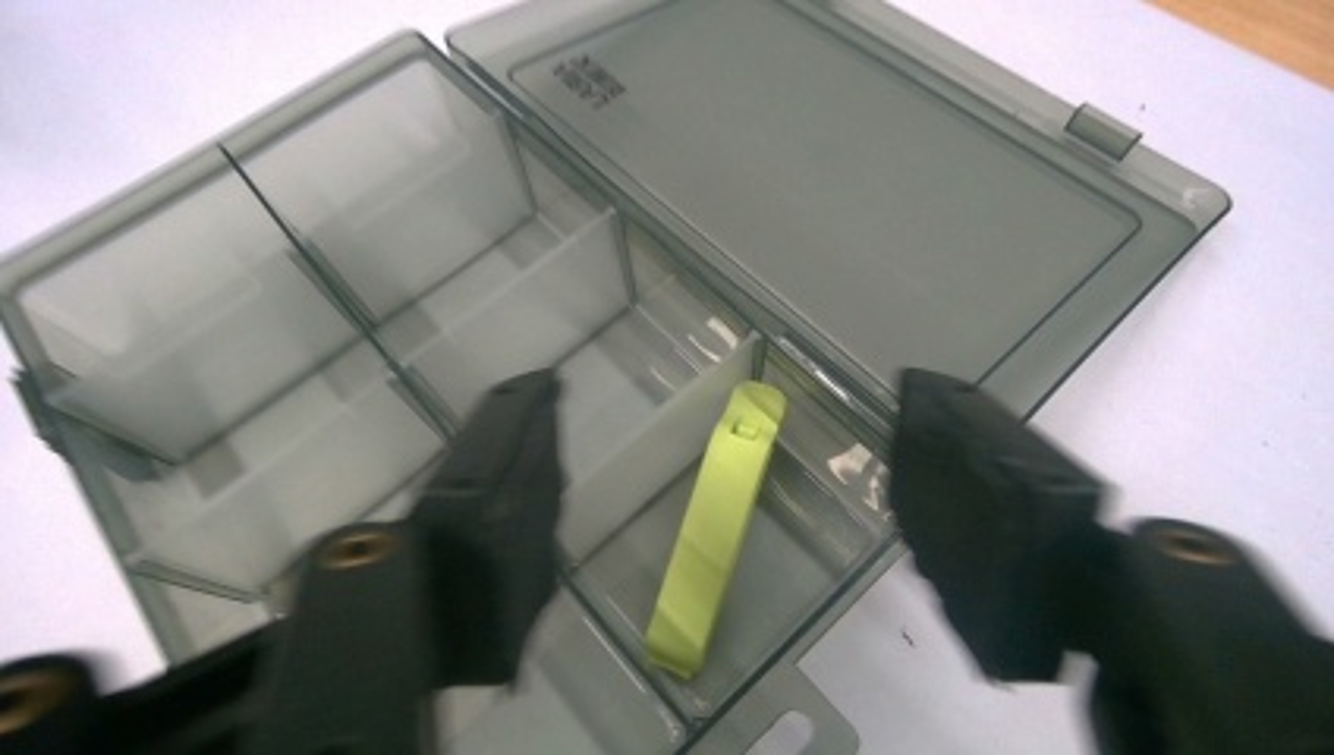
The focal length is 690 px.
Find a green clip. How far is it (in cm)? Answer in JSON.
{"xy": [728, 479], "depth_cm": 14.8}
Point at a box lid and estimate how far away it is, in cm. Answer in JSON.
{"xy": [948, 221], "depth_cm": 20.2}
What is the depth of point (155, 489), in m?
0.179
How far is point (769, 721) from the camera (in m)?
0.118
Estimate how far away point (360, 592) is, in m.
0.059
